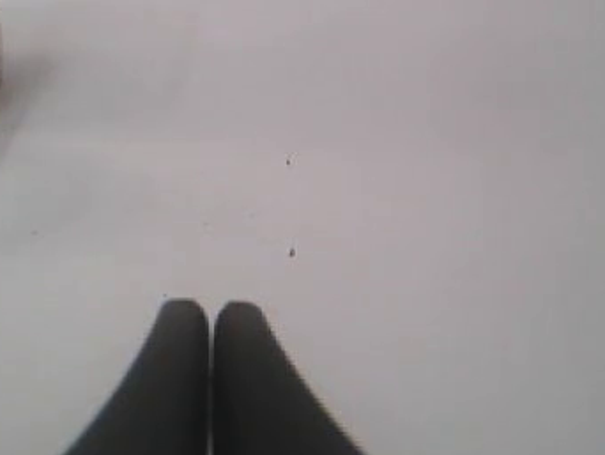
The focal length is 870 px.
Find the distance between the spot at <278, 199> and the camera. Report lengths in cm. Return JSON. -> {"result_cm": 38.3}
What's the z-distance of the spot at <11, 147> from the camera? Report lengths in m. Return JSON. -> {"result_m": 0.423}
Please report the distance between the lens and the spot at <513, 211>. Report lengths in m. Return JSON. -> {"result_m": 0.371}
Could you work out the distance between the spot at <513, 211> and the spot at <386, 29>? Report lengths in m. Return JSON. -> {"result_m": 0.163}
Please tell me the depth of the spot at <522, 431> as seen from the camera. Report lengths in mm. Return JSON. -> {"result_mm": 294}
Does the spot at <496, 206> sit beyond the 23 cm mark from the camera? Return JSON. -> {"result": true}
